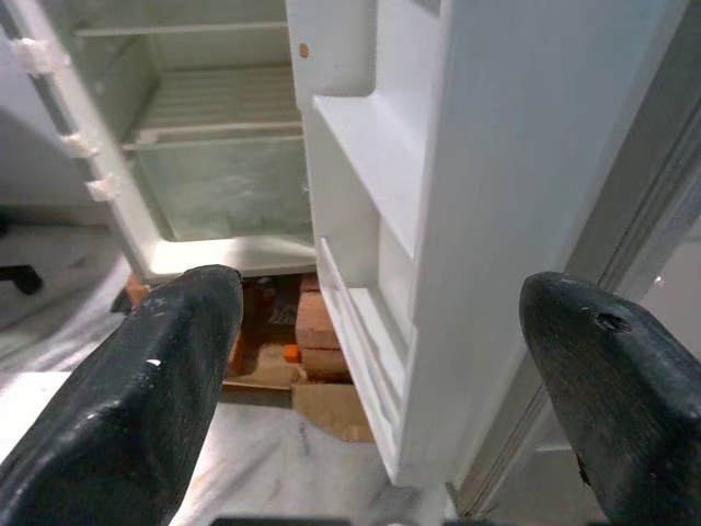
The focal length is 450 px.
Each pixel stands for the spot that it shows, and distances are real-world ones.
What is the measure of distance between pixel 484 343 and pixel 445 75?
189 mm

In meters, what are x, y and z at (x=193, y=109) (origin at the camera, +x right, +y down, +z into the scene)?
(-0.272, -0.260, 0.741)

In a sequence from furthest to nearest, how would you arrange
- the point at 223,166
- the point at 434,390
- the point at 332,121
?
the point at 223,166 > the point at 332,121 > the point at 434,390

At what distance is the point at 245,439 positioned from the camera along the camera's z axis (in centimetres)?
82.0

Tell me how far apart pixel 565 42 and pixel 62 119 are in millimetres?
634

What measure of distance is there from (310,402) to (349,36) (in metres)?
0.622

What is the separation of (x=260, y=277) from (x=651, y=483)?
1047mm

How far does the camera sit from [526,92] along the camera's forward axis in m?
0.185

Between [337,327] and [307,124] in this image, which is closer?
[307,124]

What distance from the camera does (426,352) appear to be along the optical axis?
0.319 m

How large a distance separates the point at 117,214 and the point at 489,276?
63.7 cm

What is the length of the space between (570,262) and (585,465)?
0.200 m

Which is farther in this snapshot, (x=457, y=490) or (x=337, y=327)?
(x=337, y=327)

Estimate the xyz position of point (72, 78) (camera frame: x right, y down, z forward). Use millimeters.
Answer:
(-368, -242, 570)

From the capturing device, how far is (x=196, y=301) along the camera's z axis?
7.5 centimetres

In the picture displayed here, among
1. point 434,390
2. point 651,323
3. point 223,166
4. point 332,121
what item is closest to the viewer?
point 651,323

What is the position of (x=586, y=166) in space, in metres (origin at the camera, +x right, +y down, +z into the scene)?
(0.110, -0.046, 0.208)

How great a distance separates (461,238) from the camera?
0.241 m

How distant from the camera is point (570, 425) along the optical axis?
0.271 ft

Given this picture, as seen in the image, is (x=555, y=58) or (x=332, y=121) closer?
(x=555, y=58)

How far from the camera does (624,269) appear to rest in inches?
8.82

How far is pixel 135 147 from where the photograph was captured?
70.0 centimetres

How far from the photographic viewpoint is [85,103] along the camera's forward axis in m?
0.599
